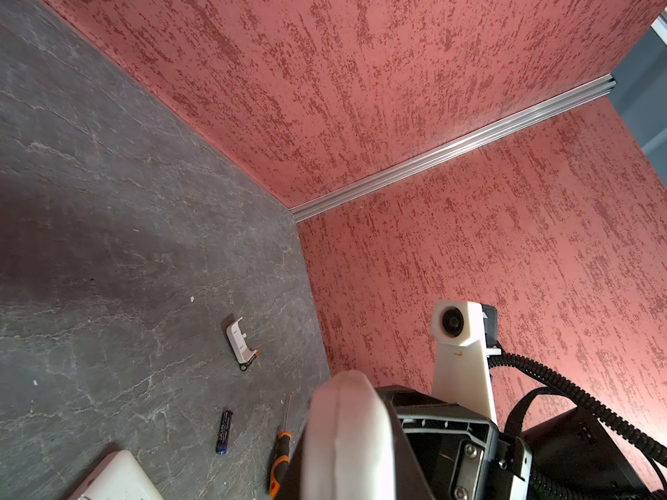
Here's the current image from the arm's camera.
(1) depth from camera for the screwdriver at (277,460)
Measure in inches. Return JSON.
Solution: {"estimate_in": 2.8}
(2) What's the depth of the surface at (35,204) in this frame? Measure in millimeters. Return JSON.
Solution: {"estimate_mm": 252}
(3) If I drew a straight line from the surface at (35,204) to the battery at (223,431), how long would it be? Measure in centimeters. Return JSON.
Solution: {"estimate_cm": 27.8}
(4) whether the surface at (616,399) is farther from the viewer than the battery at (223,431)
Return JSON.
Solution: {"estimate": true}
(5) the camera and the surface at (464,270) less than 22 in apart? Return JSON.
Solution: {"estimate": false}
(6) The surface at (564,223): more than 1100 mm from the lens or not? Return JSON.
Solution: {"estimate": false}
